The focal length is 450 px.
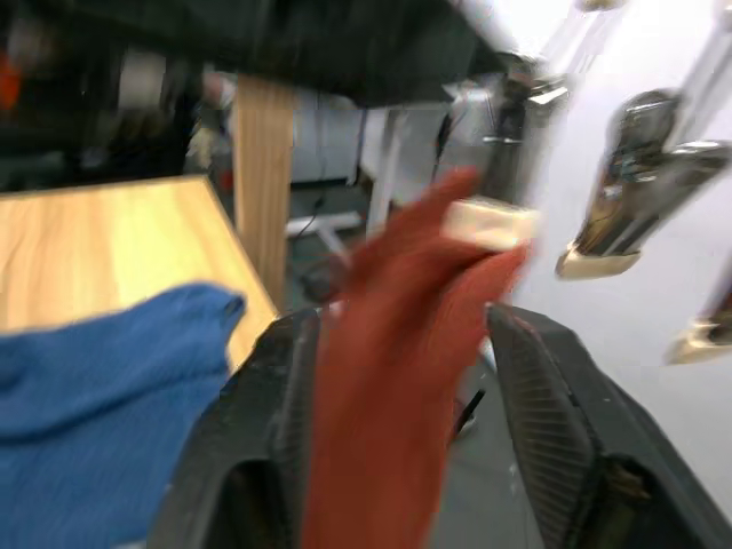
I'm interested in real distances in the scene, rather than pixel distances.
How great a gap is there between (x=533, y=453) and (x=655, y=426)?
0.80 inches

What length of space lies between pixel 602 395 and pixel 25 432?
0.297m

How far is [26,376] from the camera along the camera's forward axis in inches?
10.67

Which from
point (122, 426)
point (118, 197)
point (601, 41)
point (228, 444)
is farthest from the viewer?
point (601, 41)

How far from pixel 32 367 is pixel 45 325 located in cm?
5.0

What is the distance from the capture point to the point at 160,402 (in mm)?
279

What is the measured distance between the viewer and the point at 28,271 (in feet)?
1.166

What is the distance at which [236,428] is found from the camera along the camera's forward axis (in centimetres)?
6.2

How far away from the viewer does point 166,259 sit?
394 millimetres

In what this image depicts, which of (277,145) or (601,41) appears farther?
(601,41)

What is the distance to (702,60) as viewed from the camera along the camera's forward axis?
2.329ft

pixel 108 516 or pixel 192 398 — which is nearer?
pixel 108 516

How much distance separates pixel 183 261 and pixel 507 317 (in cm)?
35.8

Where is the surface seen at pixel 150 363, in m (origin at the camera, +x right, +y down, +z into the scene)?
(-0.144, 0.061, 0.294)

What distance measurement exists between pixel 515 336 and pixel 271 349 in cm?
4.6

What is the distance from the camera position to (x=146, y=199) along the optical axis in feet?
1.526

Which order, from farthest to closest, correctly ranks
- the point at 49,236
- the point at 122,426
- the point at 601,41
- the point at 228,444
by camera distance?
1. the point at 601,41
2. the point at 49,236
3. the point at 122,426
4. the point at 228,444

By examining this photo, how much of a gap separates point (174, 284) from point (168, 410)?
0.410 feet

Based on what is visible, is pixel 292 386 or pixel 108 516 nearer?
pixel 292 386

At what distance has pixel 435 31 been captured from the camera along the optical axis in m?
0.090

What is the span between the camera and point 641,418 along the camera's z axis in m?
0.063

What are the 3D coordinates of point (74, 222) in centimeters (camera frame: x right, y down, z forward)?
(-27.6, -4.6, 41.6)

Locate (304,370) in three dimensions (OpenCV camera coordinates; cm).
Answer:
(-1.1, 1.7, 7.7)
